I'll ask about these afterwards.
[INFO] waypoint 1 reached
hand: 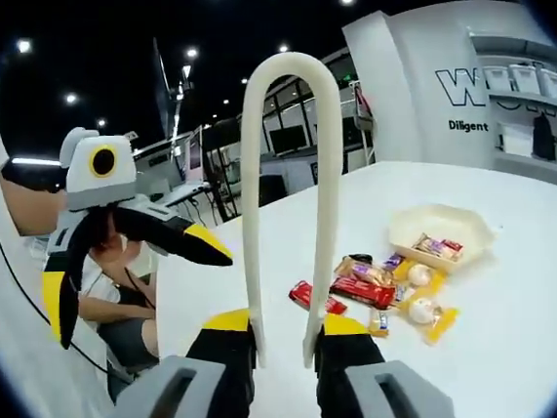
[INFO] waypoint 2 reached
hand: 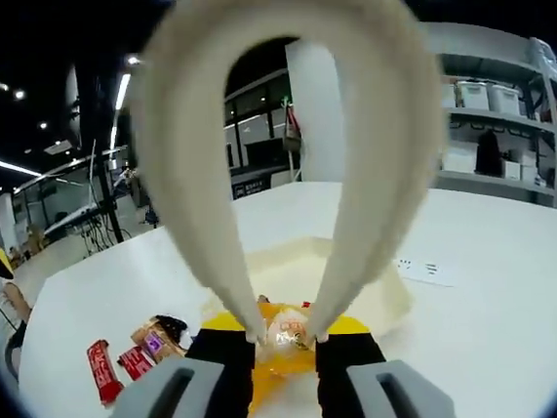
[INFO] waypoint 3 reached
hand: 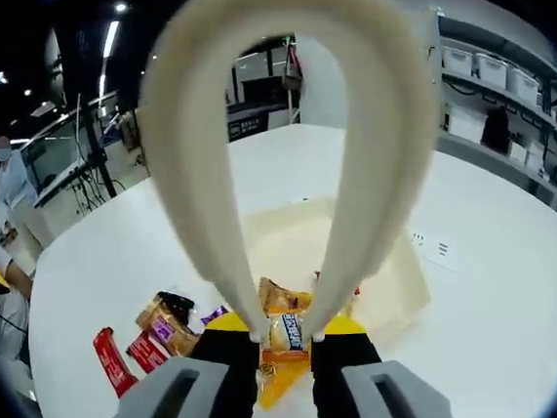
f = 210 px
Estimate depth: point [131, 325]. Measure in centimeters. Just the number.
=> 15.8
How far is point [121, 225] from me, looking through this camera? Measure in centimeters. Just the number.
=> 33.3
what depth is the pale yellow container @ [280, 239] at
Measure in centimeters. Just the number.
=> 25.5
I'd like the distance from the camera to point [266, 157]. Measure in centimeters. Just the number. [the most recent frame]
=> 54.7
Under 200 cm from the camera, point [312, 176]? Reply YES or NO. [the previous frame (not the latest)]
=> NO
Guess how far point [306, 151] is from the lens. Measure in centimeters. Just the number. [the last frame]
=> 56.7
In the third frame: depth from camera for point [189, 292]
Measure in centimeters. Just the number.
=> 20.1
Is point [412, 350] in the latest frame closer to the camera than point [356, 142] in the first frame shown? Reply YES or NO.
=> YES
